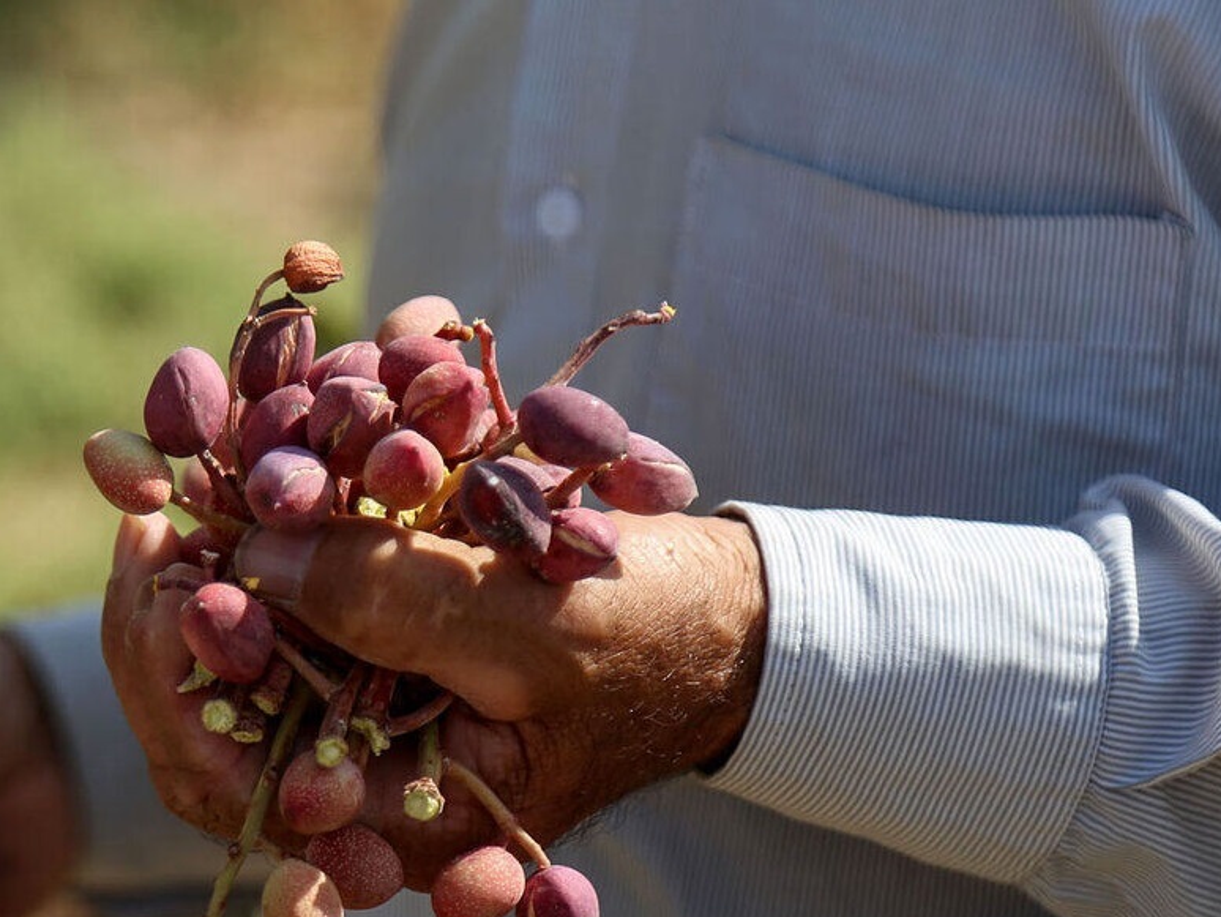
Prompt: Check whether the shirt cuff located at (926,684) measures more than 4.2 centimetres from side to side. Answer yes or no.
Response: yes

Prompt: Tell me: the shirt pocket located at (914,346) or the cluster of pistachio located at (305,684), which is nearer the camera?
Response: the cluster of pistachio

